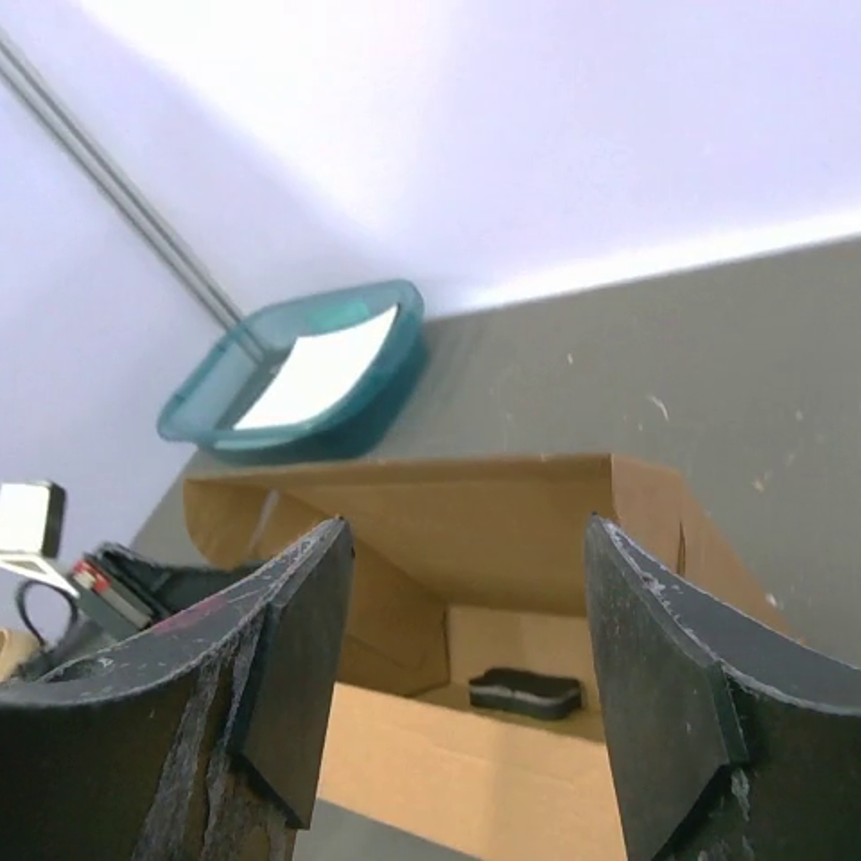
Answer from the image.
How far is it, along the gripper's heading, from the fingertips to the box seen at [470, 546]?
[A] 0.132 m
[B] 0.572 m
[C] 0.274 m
A

